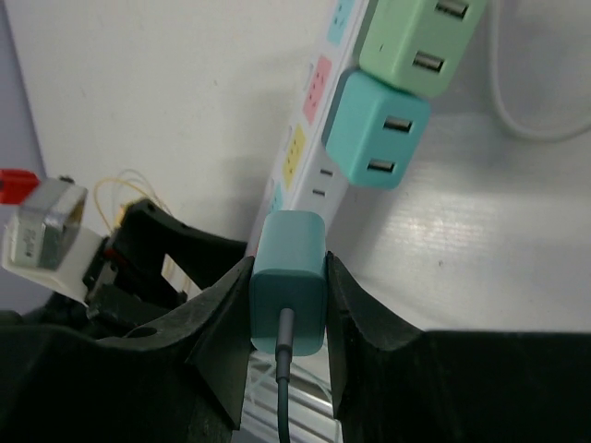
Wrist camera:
the spot at (435,188) to the spot at (51,113) dist (cm): 62.1
the spot at (414,323) depth (from camera) (cm): 25.9
Euclidean distance the spot at (204,90) to the spot at (414,323) (cm): 27.4
the spot at (51,113) distance from viewpoint (cm): 57.8
dist the spot at (394,213) to the spot at (305,426) (cm): 23.1
farthest of the spot at (435,188) and the spot at (235,66): spot at (235,66)
closer to camera (the spot at (204,90) vs the spot at (394,213)): spot at (394,213)
the spot at (305,426) depth estimate (cm): 2.9
